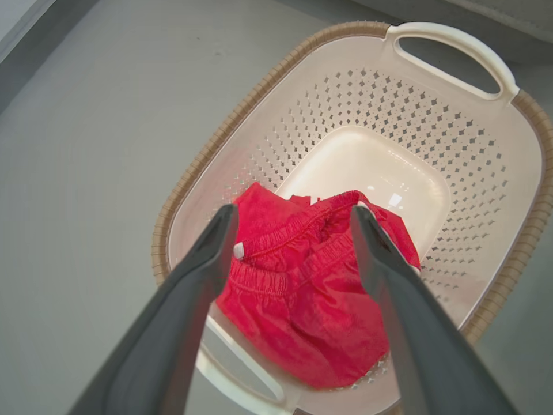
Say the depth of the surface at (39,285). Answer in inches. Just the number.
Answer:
17.2
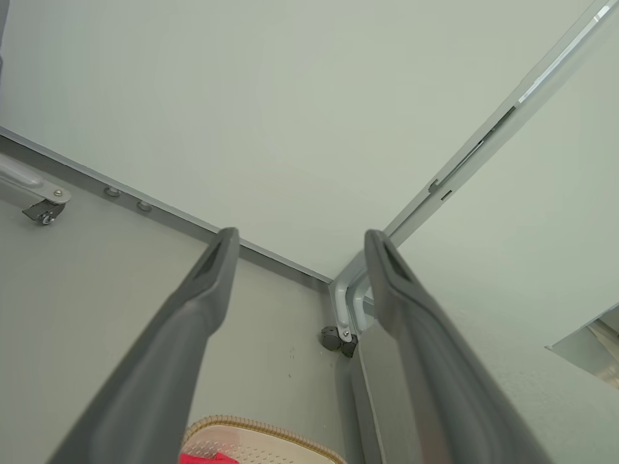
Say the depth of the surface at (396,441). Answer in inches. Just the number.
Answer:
22.6
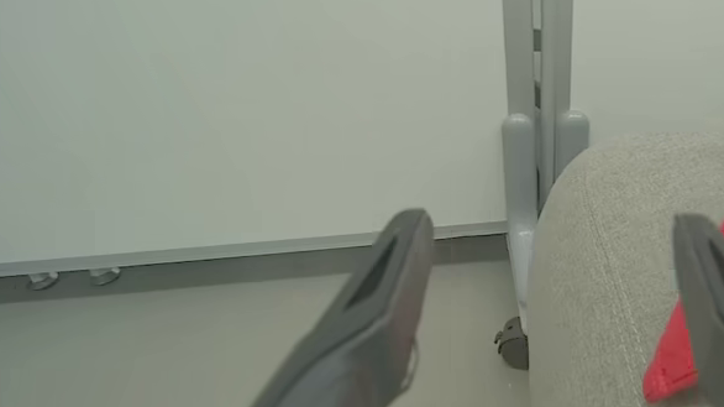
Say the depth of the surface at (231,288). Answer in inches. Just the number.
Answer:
37.8
